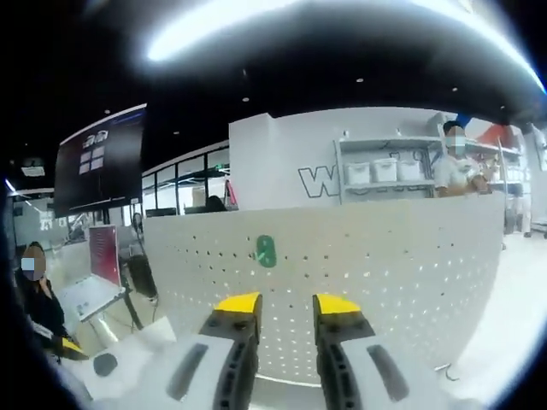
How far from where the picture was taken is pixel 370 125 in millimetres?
2361

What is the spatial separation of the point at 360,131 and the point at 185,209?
13.119 ft

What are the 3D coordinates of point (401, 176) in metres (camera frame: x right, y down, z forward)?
(1.340, -0.385, 1.748)

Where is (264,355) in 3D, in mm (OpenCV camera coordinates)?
(-38, 274, 256)

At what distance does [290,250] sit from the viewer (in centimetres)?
22.4

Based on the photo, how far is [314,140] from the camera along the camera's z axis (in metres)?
2.65

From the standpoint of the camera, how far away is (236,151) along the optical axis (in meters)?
2.81

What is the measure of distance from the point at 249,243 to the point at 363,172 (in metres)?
2.00

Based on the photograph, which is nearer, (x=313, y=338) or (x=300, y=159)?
(x=313, y=338)

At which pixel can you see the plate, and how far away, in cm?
[393,273], 18.9 cm

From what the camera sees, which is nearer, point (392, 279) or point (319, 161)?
point (392, 279)

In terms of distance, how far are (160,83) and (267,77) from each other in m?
1.42

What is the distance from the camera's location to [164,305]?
33.1cm

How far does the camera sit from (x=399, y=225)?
18.4cm

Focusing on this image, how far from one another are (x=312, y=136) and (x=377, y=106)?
1.27 metres

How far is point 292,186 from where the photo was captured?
2799mm

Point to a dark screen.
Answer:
[101, 158]

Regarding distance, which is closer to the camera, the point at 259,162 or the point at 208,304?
the point at 208,304

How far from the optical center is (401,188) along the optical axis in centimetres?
216.3
